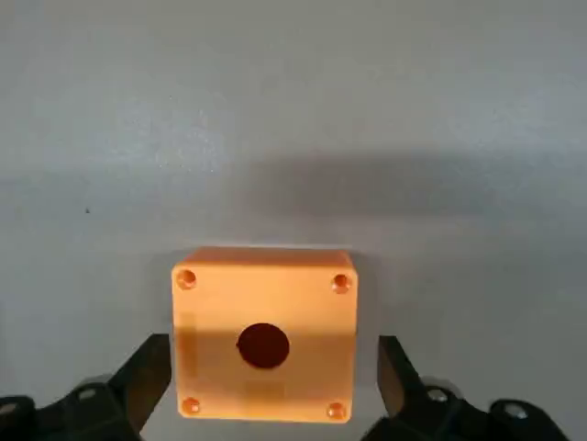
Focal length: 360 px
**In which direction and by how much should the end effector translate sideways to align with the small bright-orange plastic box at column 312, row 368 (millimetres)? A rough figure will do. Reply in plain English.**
The left/right displacement of the small bright-orange plastic box at column 312, row 368 relative to the tool tip is 16 millimetres right.

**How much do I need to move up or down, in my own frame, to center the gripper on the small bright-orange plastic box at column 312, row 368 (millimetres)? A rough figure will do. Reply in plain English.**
The vertical component of the small bright-orange plastic box at column 312, row 368's offset from the gripper axis, in the wrist image, is 10 millimetres down.

